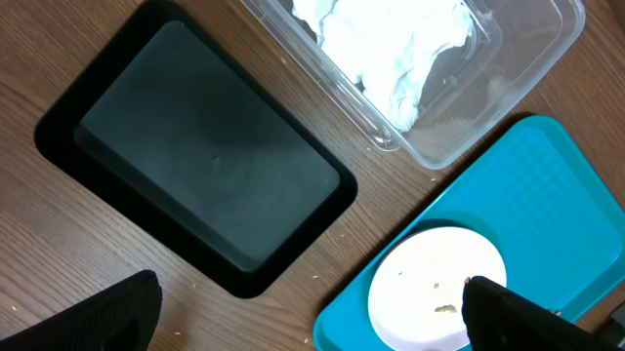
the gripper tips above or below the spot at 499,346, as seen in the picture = Above.
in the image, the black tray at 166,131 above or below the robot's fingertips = Above.
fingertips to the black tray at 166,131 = 0.296m.
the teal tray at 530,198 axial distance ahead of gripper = 0.290m.
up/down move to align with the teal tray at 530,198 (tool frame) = Down 0.136m.
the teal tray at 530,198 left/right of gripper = Right.
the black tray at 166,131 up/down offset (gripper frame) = Down 0.031m.
